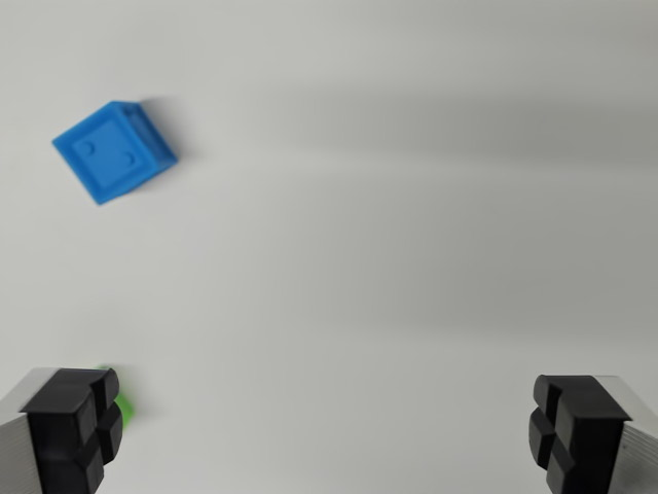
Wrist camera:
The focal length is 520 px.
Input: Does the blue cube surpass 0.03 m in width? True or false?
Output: true
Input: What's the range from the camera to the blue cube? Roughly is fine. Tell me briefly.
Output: Depth: 0.37 m.
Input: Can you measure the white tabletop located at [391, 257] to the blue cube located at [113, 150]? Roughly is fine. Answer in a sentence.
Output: It comes to 0.23 m.
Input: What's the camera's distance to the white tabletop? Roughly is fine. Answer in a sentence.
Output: The depth is 0.44 m.
